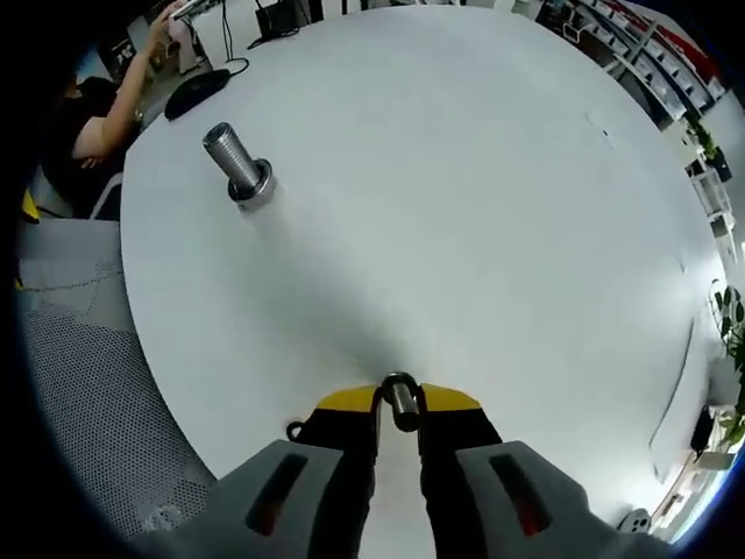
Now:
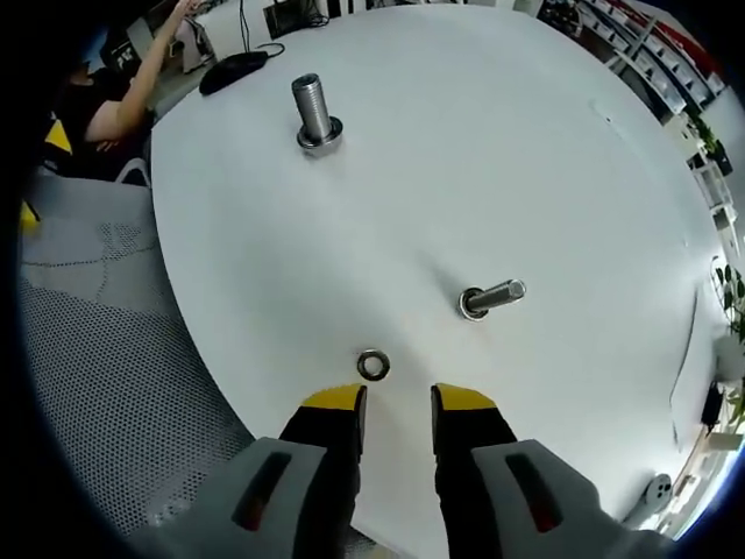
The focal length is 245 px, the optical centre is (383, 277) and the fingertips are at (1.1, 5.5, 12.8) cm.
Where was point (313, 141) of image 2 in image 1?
[246, 191]
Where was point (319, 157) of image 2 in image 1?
[253, 209]
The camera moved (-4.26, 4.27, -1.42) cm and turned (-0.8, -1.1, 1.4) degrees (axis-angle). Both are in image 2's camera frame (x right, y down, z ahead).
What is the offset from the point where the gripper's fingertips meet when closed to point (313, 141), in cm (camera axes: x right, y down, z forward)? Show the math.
Match in image 1: (246, 191)
Lens distortion: too large to triangulate
Depth by eye ≈ 15.8 cm
Right of the camera ≈ -5.3 cm
Down from the camera ≈ -10.2 cm
Offset = (right, down, depth) − fingertips = (-5.3, -10.2, 15.8) − (1.1, 5.5, 12.8) = (-6.4, -15.7, 3.0) cm
Between the fingers? no
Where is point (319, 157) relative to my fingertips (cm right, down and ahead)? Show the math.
Match in image 1: (253, 209)
Lens distortion: too large to triangulate
Depth by eye ≈ 17.9 cm
Right of the camera ≈ -5.3 cm
Down from the camera ≈ -9.9 cm
Offset = (right, down, depth) − fingertips = (-5.3, -9.9, 17.9) − (1.1, 5.5, 12.8) = (-6.4, -15.4, 5.1) cm
Between the fingers? no
